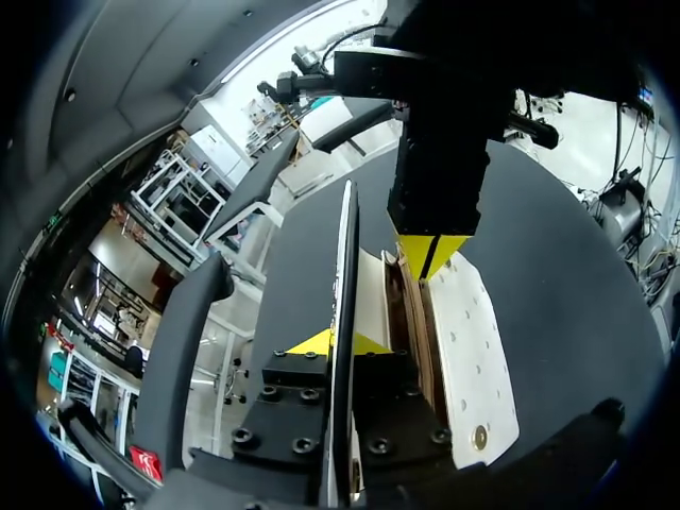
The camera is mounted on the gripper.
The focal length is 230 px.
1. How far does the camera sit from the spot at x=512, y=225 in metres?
The spot at x=512, y=225 is at a depth of 0.27 m.
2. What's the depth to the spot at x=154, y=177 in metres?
Measured from the camera, the spot at x=154, y=177 is 2.50 m away.
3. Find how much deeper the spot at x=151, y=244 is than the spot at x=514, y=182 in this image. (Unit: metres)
The camera's distance to the spot at x=151, y=244 is greater than its distance to the spot at x=514, y=182 by 2.08 m.
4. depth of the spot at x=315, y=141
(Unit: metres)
The depth of the spot at x=315, y=141 is 1.31 m.
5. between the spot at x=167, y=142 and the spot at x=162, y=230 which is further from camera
Between the spot at x=167, y=142 and the spot at x=162, y=230, the more distant from the lens is the spot at x=167, y=142.
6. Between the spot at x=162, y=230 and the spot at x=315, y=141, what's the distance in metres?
Taking depth into account, the spot at x=162, y=230 and the spot at x=315, y=141 are 2.58 m apart.
